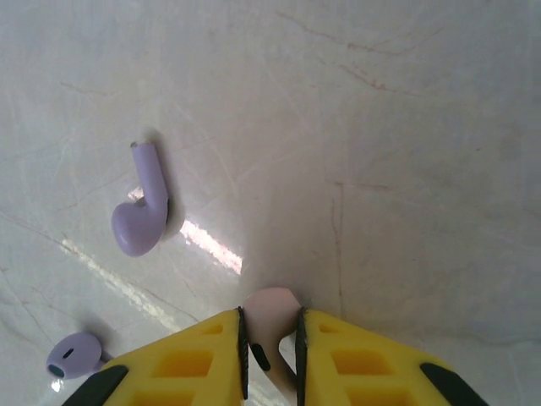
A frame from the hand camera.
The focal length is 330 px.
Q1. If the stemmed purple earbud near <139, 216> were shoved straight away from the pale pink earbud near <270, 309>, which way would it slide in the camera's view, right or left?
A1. left

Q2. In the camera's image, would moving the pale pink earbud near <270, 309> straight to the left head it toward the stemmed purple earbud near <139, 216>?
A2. yes

